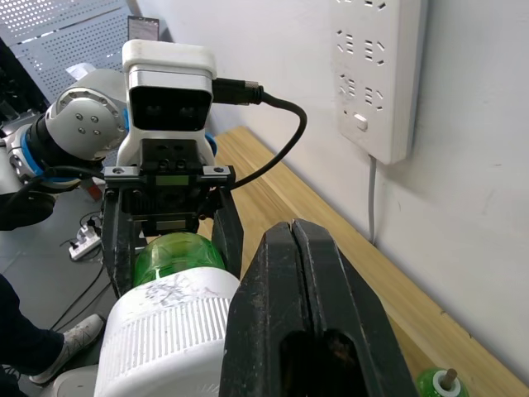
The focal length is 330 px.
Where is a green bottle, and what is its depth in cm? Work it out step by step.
Location: (175, 252)
Endpoints: (135, 263), (214, 248)
Apparent size = √((214 − 135)² + (263 − 248)²) = 80 px
Actual size ≈ 3.6 cm
Depth = focal length × actual size / apparent size = 330 × 3.6 / 80 = 14.8 cm
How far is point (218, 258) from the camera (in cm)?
15.5
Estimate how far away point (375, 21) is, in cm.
24.3
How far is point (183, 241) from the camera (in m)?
0.15
